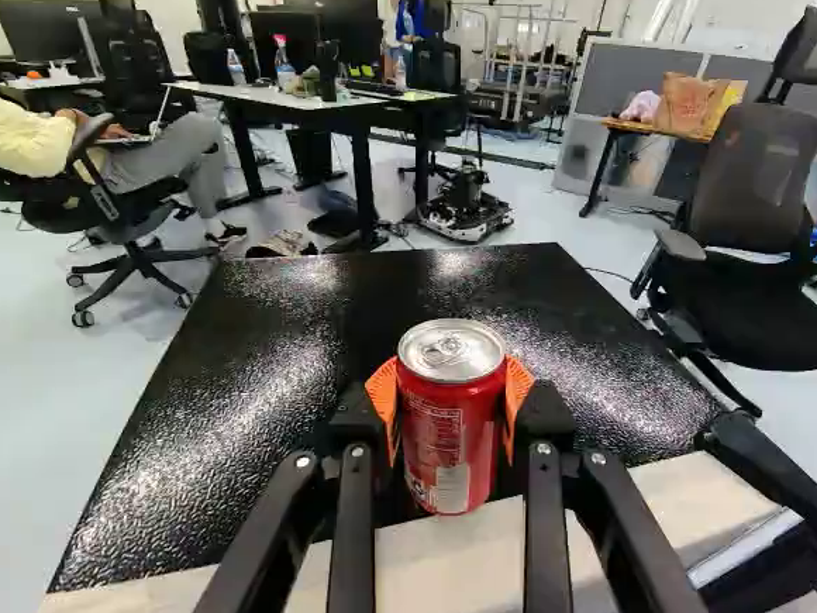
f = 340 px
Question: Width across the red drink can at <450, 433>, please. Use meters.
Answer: about 0.048 meters

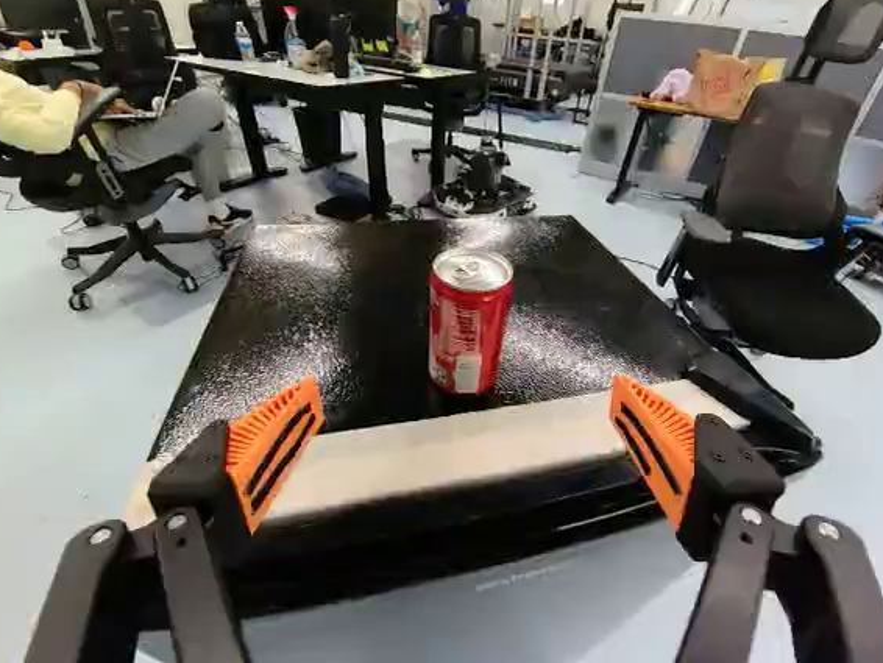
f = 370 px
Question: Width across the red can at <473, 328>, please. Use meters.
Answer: about 0.055 meters

